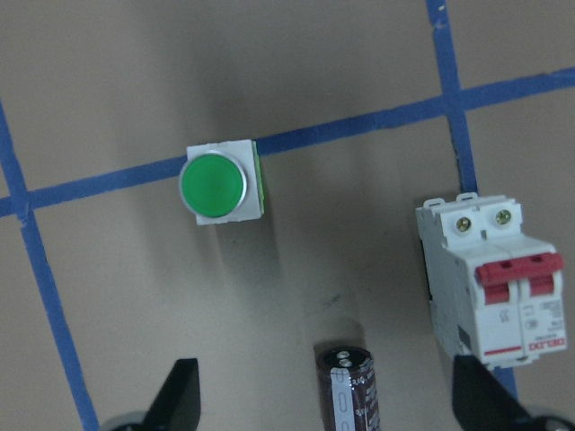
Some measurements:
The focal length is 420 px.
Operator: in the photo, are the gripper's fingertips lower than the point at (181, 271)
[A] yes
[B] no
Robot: A
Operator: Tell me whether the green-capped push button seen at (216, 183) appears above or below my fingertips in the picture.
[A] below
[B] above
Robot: B
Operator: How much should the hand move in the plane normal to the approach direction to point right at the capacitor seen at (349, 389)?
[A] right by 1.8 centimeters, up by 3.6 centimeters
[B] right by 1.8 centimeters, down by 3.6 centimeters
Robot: B
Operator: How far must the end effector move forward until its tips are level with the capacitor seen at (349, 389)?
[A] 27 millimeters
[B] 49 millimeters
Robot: B
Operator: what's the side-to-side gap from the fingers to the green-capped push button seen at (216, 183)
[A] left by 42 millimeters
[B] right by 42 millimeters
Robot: A
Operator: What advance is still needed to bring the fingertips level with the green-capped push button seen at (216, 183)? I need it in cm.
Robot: 1.3 centimeters
